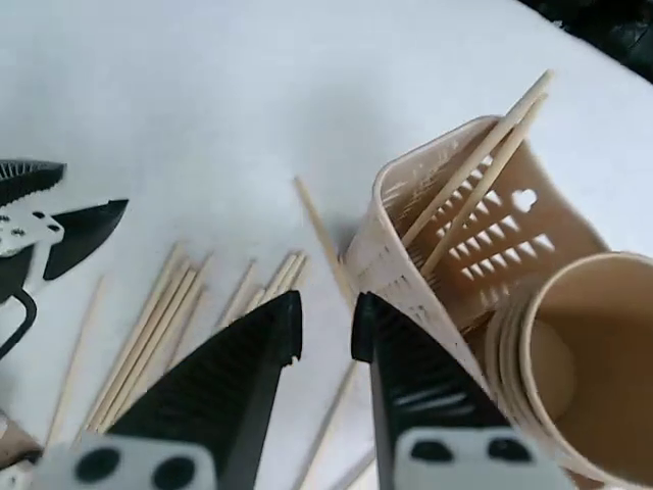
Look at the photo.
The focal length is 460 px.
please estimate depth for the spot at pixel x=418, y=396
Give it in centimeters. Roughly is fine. About 9cm
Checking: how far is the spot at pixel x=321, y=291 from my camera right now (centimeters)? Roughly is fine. About 33cm
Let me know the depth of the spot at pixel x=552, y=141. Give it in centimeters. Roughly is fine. About 37cm
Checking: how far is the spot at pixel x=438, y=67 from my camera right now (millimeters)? About 379mm
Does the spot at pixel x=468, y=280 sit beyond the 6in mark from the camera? Yep
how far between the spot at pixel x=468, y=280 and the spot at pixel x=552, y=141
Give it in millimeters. About 153mm
